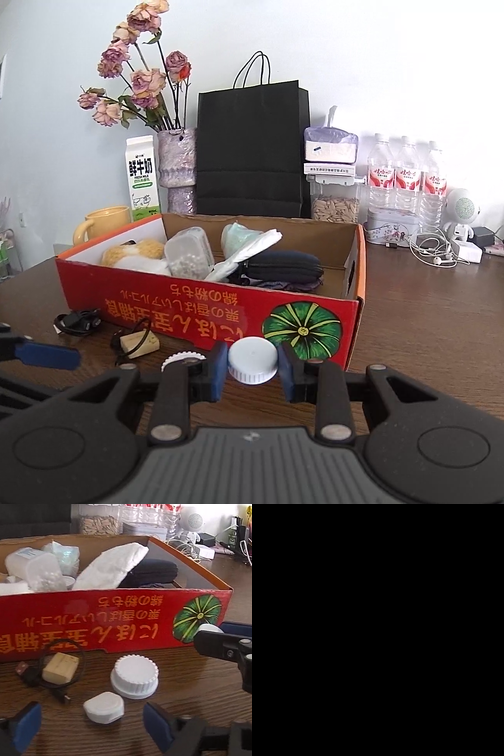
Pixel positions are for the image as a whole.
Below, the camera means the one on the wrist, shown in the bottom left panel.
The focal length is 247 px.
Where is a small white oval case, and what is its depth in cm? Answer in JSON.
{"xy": [103, 707], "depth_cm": 17.3}
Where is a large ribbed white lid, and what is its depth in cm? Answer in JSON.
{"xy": [133, 678], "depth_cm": 19.4}
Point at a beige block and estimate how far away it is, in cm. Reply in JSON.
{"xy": [60, 671], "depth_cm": 19.8}
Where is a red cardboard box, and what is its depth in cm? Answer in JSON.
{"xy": [61, 630], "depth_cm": 21.1}
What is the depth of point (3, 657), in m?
0.22
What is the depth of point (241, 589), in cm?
42.7
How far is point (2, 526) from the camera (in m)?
0.51
